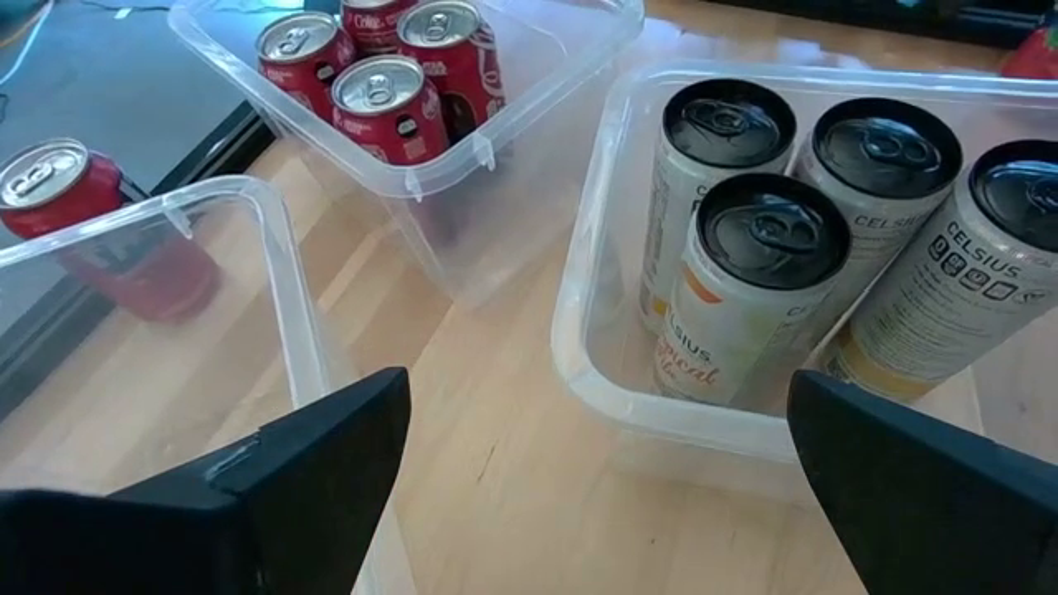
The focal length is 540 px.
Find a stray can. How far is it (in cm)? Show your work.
Pixel: (766, 253)
Edge pixels: (682, 271), (811, 314)
Apparent size = sqrt((811 - 682)^2 + (314 - 271)^2) = 136 px
True size: about 4.8 cm
Depth = focal length * true size / apparent size = 540 * 4.8 / 136 = 19.1 cm
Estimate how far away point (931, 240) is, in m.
0.22
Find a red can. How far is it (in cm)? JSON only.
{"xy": [75, 192], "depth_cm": 30.0}
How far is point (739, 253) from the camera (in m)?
0.19
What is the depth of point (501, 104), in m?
0.40
